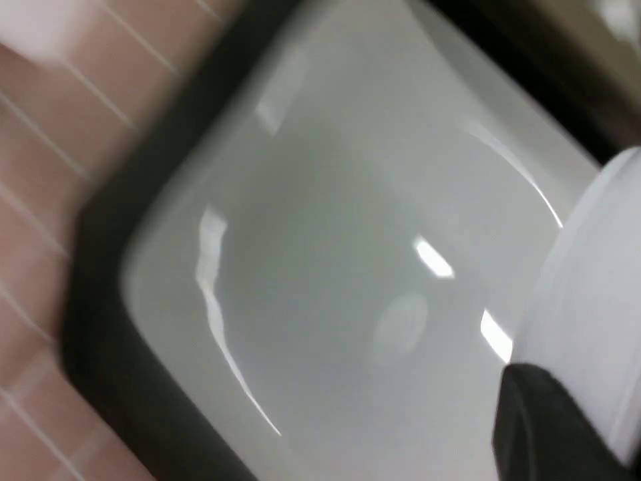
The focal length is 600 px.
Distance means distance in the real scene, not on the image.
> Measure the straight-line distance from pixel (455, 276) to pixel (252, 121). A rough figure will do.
Roughly 140 mm in a straight line.
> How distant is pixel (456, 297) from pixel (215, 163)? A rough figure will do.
roughly 152 mm
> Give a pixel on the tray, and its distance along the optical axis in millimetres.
(93, 281), 334 mm
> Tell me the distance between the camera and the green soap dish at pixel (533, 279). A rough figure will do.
There isn't a green soap dish in this view.
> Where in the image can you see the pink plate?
This image doesn't seem to have a pink plate in it.
